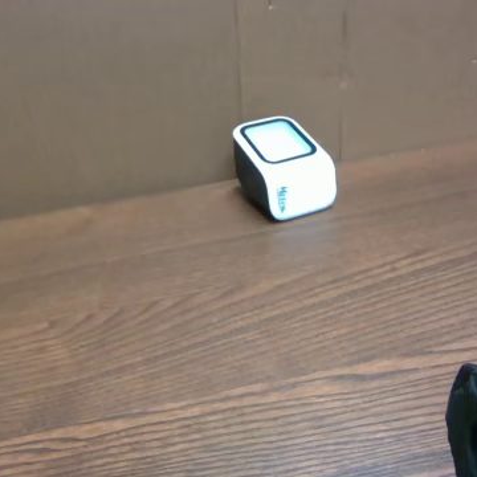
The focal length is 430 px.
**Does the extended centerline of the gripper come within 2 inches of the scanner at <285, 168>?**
No.

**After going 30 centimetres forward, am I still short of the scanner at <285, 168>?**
Yes.

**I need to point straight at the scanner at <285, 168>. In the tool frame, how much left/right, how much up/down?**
Right 4.3 inches and down 2.8 inches.

